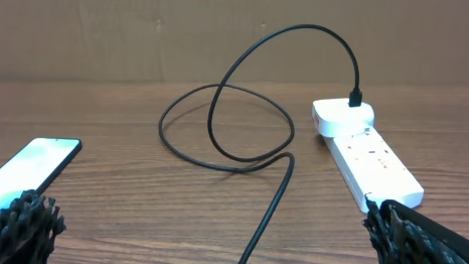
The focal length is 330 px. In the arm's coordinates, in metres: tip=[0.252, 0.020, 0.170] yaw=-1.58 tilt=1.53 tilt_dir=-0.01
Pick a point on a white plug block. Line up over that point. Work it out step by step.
White plug block: at (378, 177)
Spot straight below the gripper: below the picture
Gap right in the picture ~ 0.160 m
Gap up in the picture ~ 0.194 m
Picture right, in the arm's axes = (cos(yaw), sin(yaw)) = (cos(-1.58), sin(-1.58)) = (-0.009, -1.000)
Picture up, in the arm's axes = (-sin(yaw), cos(yaw)) = (1.000, -0.009)
Move = gap right * picture right + gap up * picture up = 0.160 * (-0.009, -1.000) + 0.194 * (1.000, -0.009) = (0.193, -0.162) m
Goal = tip + move = (0.252, 0.020) + (0.193, -0.162) = (0.445, -0.142) m
Length of the move = sqrt(0.193**2 + (-0.162)**2) = 0.252 m
Lined up before moving (within 0.02 m)? 0.252 >= 0.02, so no
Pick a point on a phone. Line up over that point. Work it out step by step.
Phone: at (32, 168)
Spot straight below the gripper: below the picture
Gap right in the picture ~ -0.234 m
Gap up in the picture ~ 0.244 m
Picture right, in the arm's axes = (cos(yaw), sin(yaw)) = (cos(-1.58), sin(-1.58)) = (-0.009, -1.000)
Picture up, in the arm's axes = (-sin(yaw), cos(yaw)) = (1.000, -0.009)
Move = gap right * picture right + gap up * picture up = -0.234 * (-0.009, -1.000) + 0.244 * (1.000, -0.009) = (0.246, 0.232) m
Goal = tip + move = (0.252, 0.020) + (0.246, 0.232) = (0.498, 0.252) m
Length of the move = sqrt(0.246**2 + 0.232**2) = 0.338 m
Lined up before moving (within 0.02 m)? 0.338 >= 0.02, so no
